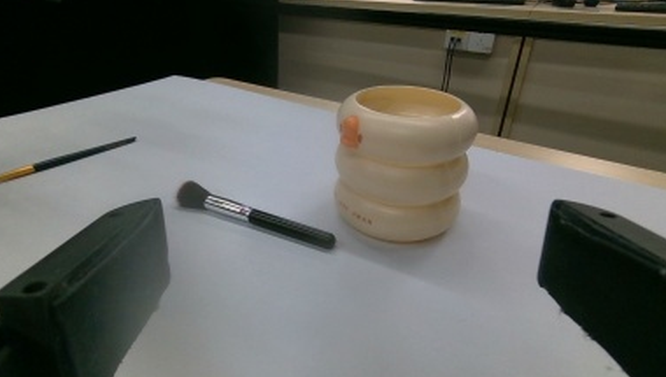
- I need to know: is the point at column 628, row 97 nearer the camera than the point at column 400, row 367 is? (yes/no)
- No.
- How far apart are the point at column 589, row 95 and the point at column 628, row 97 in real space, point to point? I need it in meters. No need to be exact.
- roughly 0.10m
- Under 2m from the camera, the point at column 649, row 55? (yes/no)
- Yes.
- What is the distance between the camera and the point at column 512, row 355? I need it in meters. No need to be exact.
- Roughly 0.21m from the viewpoint.
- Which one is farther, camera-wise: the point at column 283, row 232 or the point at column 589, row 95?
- The point at column 589, row 95 sits farther back.
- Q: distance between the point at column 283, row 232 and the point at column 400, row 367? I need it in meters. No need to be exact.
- They're about 0.13m apart.
